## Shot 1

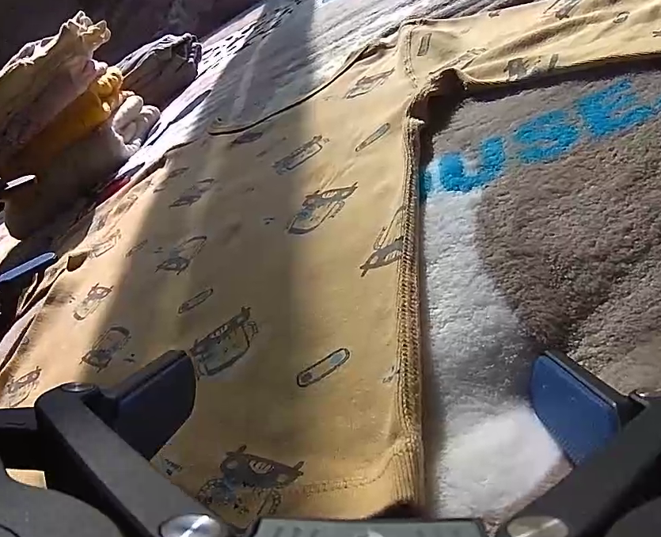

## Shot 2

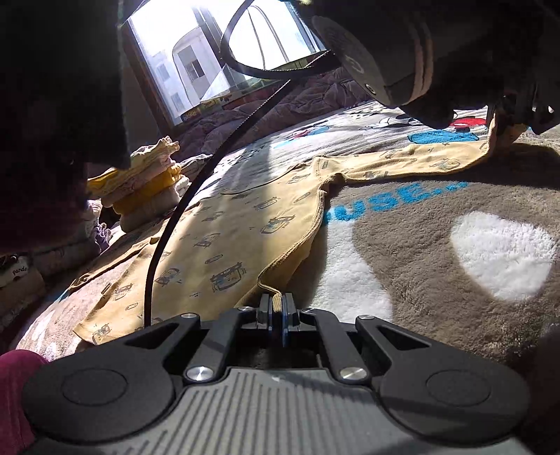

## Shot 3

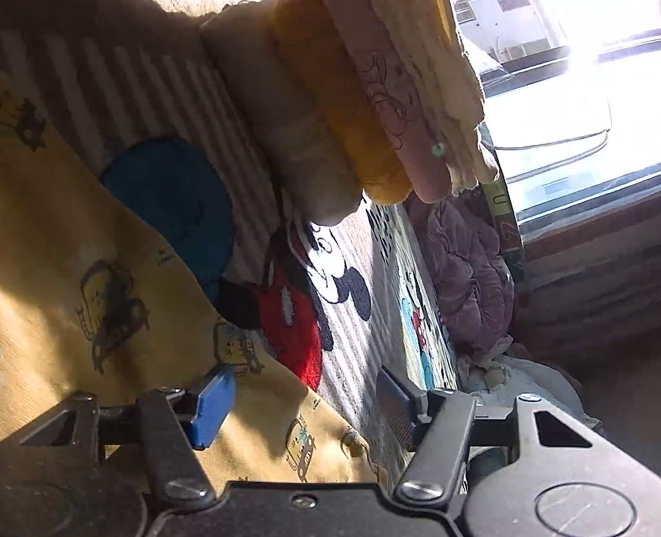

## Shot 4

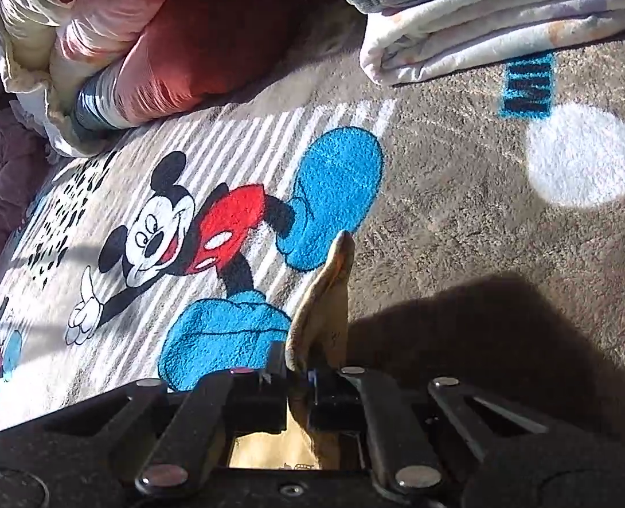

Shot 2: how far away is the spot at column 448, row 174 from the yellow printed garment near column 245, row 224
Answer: 21.3cm.
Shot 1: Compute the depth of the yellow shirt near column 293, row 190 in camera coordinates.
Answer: 28.6cm.
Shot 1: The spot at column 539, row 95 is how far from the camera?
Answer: 22.4cm.
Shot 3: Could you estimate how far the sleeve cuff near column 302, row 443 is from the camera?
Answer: 22.6cm.
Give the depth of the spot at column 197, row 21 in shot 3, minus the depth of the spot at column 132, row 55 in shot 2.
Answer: -133.2cm.
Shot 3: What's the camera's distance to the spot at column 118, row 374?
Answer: 11.7cm.
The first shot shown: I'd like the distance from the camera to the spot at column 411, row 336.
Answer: 16.5cm.
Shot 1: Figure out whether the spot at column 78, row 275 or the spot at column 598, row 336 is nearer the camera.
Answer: The spot at column 598, row 336.
